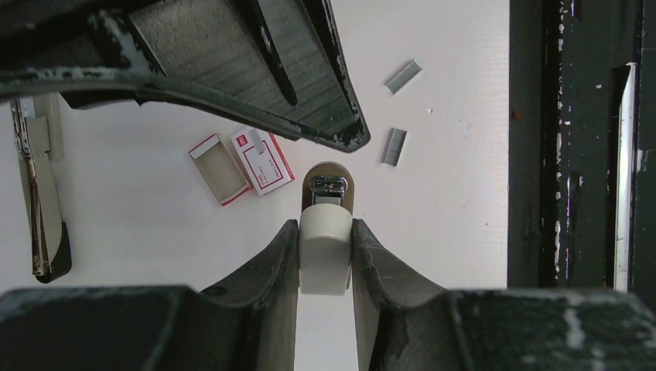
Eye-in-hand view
I'd like the distance from the camera to pixel (x=394, y=131).
A: 18.0 inches
B: 12.5 inches
Answer: B
Is pixel (x=311, y=345) further back in the scene than the stapler at (x=326, y=189)?
A: Yes
B: No
Answer: A
Report the depth value at pixel (x=98, y=50).
A: 1.7 inches
B: 3.5 inches
C: 2.4 inches
Answer: B
How far off is pixel (x=127, y=194) from pixel (x=282, y=237)?
A: 24.0 inches
B: 13.1 inches
Answer: B
What's the depth to the staples at (x=394, y=146)?
A: 12.6 inches
B: 6.8 inches
Answer: A
Tell me the distance between the camera and the red-and-white box at (x=263, y=160).
A: 13.0 inches
B: 7.0 inches
Answer: A
I'm wondering how far the red-and-white box at (x=263, y=160) is from the staples at (x=394, y=146).
A: 5.1 inches
B: 12.9 inches
C: 8.1 inches
Answer: A
For this image, determine the depth of pixel (x=453, y=278).
A: 5.8 inches
B: 27.9 inches
C: 12.7 inches
Answer: C
